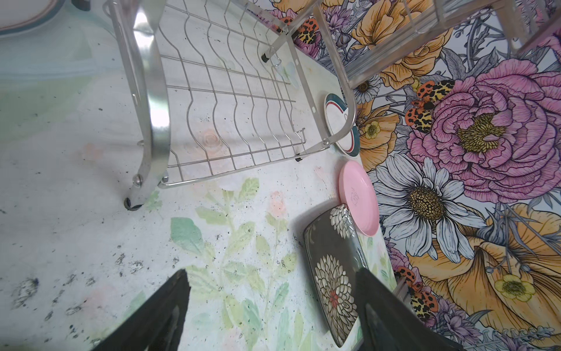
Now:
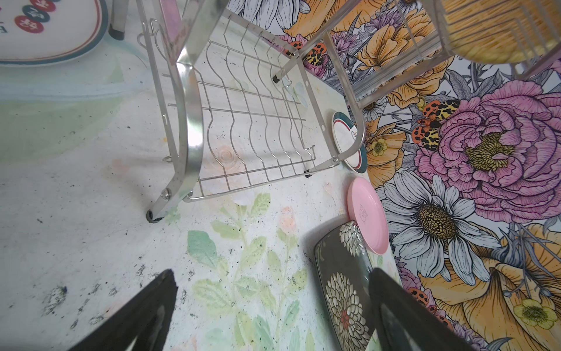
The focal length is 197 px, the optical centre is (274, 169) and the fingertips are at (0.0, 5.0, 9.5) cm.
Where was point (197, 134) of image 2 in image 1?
[162, 114]
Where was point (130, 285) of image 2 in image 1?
[109, 274]
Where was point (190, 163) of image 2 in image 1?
[156, 146]
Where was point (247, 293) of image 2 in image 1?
[235, 278]
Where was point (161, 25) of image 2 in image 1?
out of view
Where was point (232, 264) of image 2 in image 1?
[218, 250]
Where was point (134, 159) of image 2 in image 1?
[108, 143]
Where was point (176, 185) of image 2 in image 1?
[145, 169]
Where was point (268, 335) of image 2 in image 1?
[257, 317]
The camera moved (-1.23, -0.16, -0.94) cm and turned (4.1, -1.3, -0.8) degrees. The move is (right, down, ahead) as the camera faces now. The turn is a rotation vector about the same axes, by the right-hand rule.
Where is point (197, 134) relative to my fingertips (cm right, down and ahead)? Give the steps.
Match in image 1: (162, 114)
Lens distortion: small
Without the rotation = (162, 114) rotated by (-4.1, 1.3, 0.8) degrees = (170, 128)
Shift in x = 170 - 197 = -27 px
Pixels from centre = 170 - 274 = -104 px
Depth = (focal length * move right - pixels from centre * move ahead) / shift = (197 * (-1.23) - (-104) * (-0.94)) / (-27) = (-242.31 - 97.76) / (-27) = -340.07 / (-27) = 12.6 cm
Right of the camera = (x - centre x) * depth / focal length = (197 - 274) * 12.6 / 197 = -4.9 cm
Down from the camera = (y - centre y) * depth / focal length = (134 - 169) * 12.6 / 197 = -2.2 cm
From the fingertips = (right, down, depth) - fingertips = (-4.9, -2.2, 12.6) - (0.0, 5.0, 9.5) = (-4.9, -7.2, 3.1) cm
Would closing now pinch that exact spot? no
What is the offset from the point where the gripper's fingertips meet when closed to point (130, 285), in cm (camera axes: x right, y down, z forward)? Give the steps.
Match in image 1: (109, 274)
Lens distortion: small
Without the rotation = (109, 274) rotated by (-4.1, 1.3, 0.8) degrees = (108, 288)
Shift in x = 108 - 130 = -22 px
Pixels from centre = 108 - 274 = -166 px
Depth = (focal length * move right - pixels from centre * move ahead) / shift = (197 * (-1.23) - (-166) * (-0.94)) / (-22) = (-242.31 - 156.04) / (-22) = -398.35 / (-22) = 18.1 cm
Right of the camera: about -13.3 cm
Down from the camera: about 9.9 cm
From the fingertips = (right, down, depth) - fingertips = (-13.3, 9.9, 18.1) - (0.0, 5.0, 9.5) = (-13.3, 4.9, 8.6) cm
Would closing now pinch that exact spot? no
